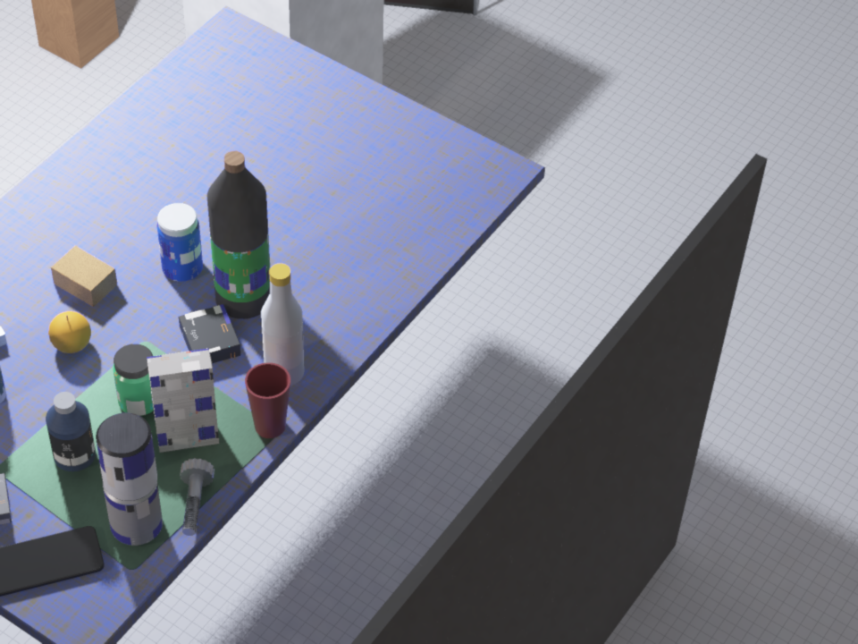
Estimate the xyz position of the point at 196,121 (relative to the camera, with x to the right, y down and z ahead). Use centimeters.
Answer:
(-39.5, -34.0, 325.0)

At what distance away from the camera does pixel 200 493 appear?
2.733 meters

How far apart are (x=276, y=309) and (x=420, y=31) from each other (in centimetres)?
200.8

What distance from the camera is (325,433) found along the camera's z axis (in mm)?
3875

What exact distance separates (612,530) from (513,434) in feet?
2.340

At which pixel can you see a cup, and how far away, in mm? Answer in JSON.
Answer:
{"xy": [268, 398], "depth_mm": 2741}

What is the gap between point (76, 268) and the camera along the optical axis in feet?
9.776

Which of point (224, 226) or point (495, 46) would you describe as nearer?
point (224, 226)

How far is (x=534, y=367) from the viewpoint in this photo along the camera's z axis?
157.48 inches

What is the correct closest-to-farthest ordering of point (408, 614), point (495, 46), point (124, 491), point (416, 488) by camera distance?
1. point (408, 614)
2. point (124, 491)
3. point (416, 488)
4. point (495, 46)

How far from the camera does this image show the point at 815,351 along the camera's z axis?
159.43 inches

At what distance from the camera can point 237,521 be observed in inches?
146.94

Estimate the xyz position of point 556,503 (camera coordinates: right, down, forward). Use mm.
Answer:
(186, 264, 2796)

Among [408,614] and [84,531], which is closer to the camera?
[408,614]

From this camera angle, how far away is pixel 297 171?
3183mm

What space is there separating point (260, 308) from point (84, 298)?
0.275 meters

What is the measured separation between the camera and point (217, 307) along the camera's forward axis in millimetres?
2954

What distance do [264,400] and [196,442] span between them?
13.8 centimetres
